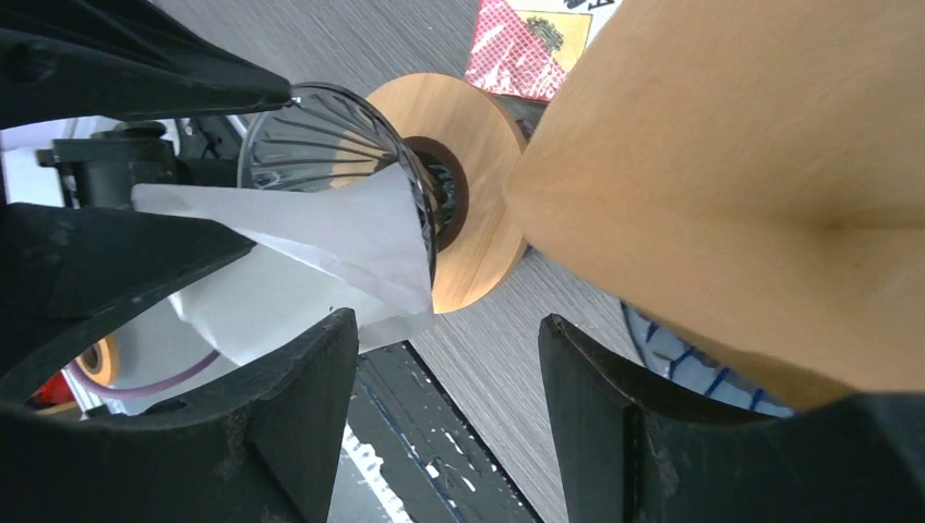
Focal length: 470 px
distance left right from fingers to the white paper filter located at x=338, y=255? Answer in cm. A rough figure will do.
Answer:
Left 3 cm
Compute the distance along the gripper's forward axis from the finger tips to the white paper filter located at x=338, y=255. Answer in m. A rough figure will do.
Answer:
0.02 m
